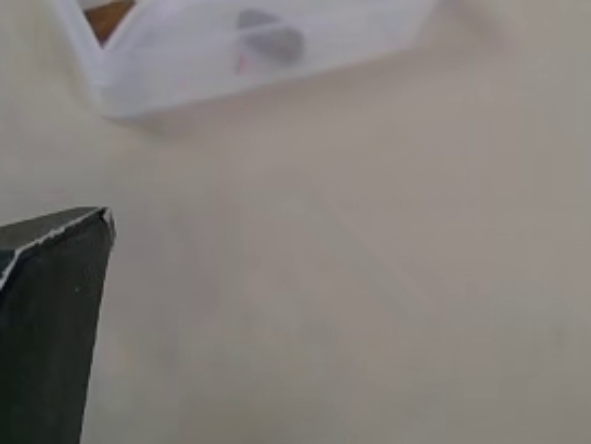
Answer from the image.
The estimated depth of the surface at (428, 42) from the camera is 0.259m.
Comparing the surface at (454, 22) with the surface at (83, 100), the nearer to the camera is the surface at (83, 100).
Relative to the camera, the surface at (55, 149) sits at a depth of 0.205m.
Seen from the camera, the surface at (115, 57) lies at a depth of 0.202m.
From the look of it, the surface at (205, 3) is 0.197m from the camera.
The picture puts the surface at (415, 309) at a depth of 0.200m.
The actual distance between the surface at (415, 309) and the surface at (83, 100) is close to 0.098m.
